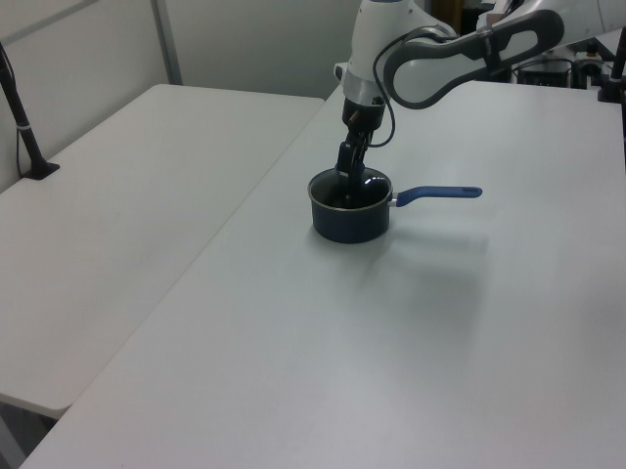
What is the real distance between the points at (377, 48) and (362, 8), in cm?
6.7
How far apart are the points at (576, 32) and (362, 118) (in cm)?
36.6
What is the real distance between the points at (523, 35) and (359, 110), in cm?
31.7
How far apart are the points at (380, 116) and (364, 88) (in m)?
0.07
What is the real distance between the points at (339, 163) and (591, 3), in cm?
47.3
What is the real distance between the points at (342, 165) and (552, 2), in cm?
43.7
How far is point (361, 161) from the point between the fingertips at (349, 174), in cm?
3.9
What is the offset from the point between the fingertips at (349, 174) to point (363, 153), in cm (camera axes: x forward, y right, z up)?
0.3, 2.7, 4.1
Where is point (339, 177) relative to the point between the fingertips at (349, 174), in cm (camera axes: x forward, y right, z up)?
-4.7, -2.1, -1.0
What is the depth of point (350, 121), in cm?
107.0
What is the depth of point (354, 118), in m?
1.06
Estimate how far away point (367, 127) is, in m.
1.07
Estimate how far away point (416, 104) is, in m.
0.92
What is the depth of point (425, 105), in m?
0.92
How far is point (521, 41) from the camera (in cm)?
83.6
